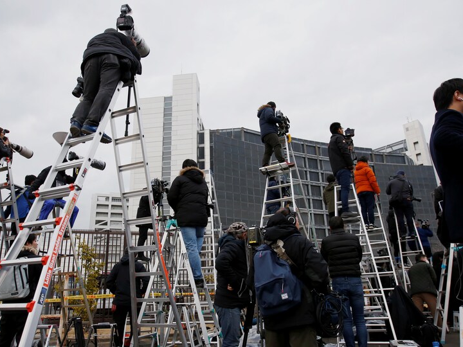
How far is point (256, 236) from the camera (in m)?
4.37
